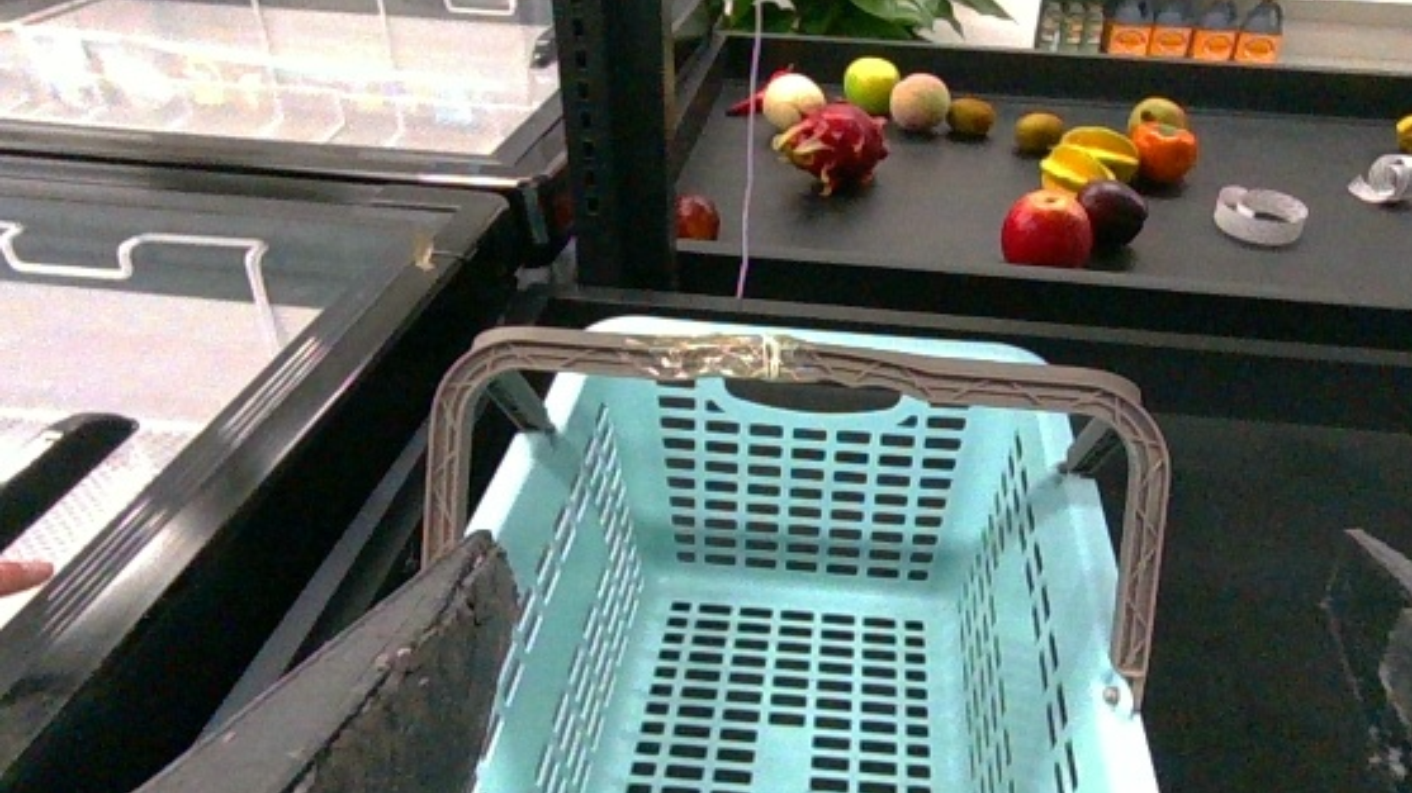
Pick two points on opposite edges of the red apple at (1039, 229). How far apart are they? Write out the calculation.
Real span: about 9.7 cm
Endpoints: (1002, 229), (1091, 229)
Span in pixels = 1091 - 1002 = 89 px
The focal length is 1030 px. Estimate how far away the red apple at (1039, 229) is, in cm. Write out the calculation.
Depth = focal length * real span / span in pixels = 1030 * 9.7 / 89 = 112.3 cm
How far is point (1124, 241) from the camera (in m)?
1.22
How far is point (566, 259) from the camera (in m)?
0.97
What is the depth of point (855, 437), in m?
0.65
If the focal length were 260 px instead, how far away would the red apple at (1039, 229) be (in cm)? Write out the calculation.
Depth = focal length * real span / span in pixels = 260 * 9.7 / 89 = 28.3 cm
